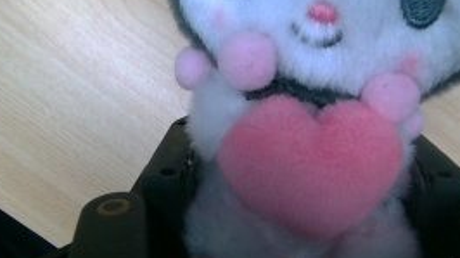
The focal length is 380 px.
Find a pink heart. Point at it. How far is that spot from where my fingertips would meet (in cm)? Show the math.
Where the fingertips would meet: at (286, 151), depth ≈ 11.2 cm
Pink heart: at (310, 167), depth ≈ 6.8 cm
Ahead = object depth − fingertip depth = 6.8 − 11.2 = -4.4 cm
Right of the fingertips ≈ 0.1 cm
Down from the fingertips ≈ 0.0 cm
Straight-line distance = √(ahead² + right² + down²) = √((-4.4)² + 0.1² + 0.0²) = 4.4 cm
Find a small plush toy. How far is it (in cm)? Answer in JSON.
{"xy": [343, 16], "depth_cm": 6.7}
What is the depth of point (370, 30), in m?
0.067
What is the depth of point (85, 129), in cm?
19.6
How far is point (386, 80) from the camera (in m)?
0.069
